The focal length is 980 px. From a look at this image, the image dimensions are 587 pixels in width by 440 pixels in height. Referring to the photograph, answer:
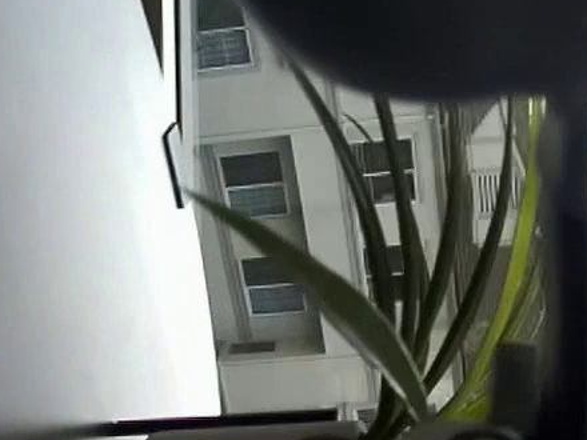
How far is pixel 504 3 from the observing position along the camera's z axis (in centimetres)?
12.2

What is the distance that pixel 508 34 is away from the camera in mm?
123

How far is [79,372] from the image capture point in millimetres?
463

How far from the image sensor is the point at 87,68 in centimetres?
50.5

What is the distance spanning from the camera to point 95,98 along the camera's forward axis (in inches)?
20.24

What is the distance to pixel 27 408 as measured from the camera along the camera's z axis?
406 mm

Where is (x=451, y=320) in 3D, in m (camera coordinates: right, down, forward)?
(0.067, 0.043, 0.410)

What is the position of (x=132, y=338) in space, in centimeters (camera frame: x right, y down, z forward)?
(-8.7, 6.5, 53.8)

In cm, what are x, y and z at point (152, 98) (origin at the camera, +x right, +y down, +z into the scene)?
(-8.5, -7.4, 61.2)

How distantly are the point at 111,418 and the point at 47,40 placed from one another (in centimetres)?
18.6

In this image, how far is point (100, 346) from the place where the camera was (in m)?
0.492

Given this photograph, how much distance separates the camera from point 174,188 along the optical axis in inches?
25.06

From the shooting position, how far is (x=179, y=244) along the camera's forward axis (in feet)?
2.097
